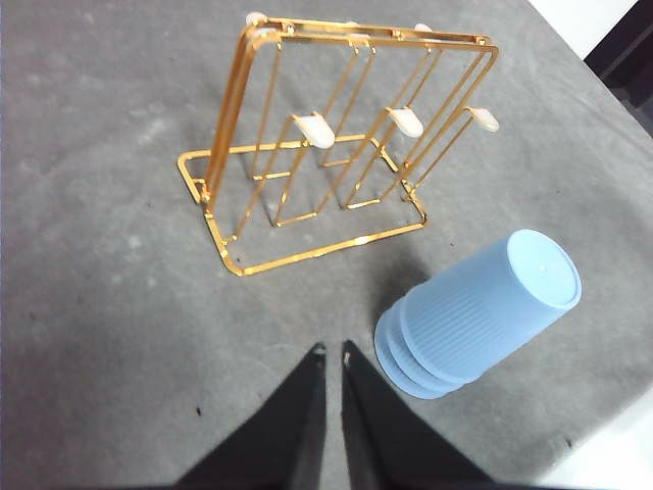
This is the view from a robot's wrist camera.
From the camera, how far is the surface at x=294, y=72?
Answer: roughly 55.0 cm
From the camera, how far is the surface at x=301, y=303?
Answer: roughly 38.7 cm
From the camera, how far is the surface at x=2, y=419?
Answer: roughly 26.7 cm
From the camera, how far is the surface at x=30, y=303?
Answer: roughly 30.6 cm
